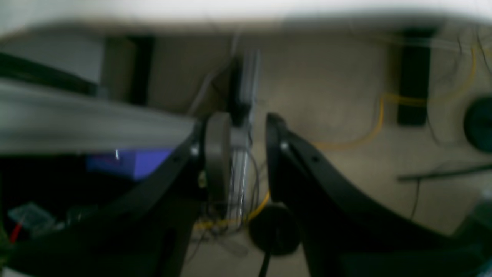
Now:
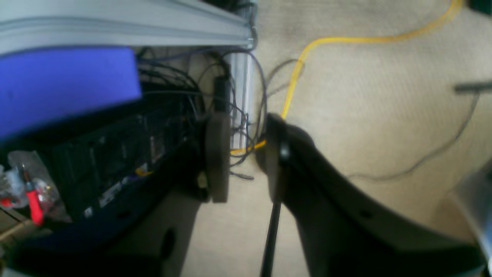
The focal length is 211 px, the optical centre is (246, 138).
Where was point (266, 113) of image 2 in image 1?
[258, 195]
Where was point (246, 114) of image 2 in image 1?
[242, 193]
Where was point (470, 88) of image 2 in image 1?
[412, 178]
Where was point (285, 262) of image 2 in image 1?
out of view
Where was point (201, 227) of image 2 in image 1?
out of view
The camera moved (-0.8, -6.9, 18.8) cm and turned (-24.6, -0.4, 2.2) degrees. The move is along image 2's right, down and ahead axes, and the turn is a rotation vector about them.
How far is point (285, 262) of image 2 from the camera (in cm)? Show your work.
Match in image 1: out of view, so can't triangulate
Depth by eye: about 103.2 cm
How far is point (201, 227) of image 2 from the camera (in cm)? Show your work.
Match in image 1: out of view, so can't triangulate
Depth by eye: about 108.7 cm
